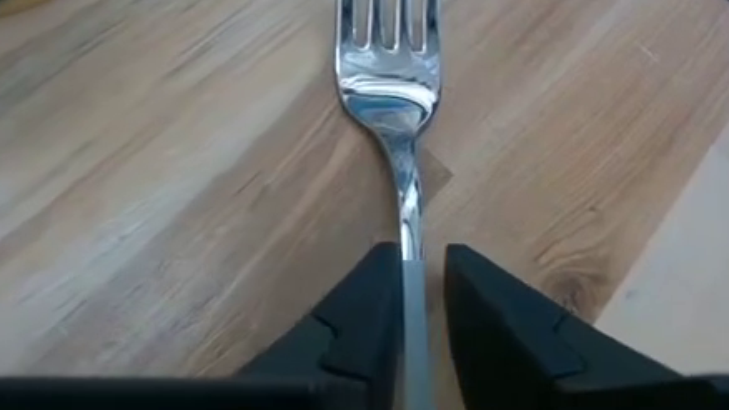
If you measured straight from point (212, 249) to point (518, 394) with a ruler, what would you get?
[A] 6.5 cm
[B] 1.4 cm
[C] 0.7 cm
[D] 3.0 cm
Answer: [A] 6.5 cm
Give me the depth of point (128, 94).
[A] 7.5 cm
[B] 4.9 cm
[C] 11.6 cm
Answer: [C] 11.6 cm
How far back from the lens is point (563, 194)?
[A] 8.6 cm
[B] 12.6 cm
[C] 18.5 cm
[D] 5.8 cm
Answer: [B] 12.6 cm
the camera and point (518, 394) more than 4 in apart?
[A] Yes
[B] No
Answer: [B] No
